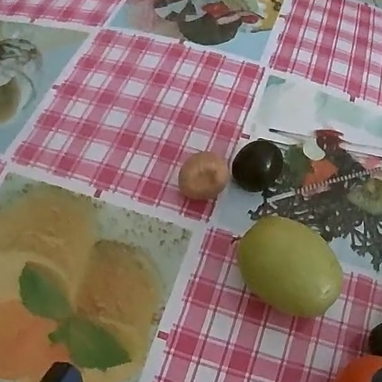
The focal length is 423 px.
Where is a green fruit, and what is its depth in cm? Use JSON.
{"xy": [288, 266], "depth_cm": 18.2}
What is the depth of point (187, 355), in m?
0.20
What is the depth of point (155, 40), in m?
0.27
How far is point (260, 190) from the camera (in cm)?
22.4
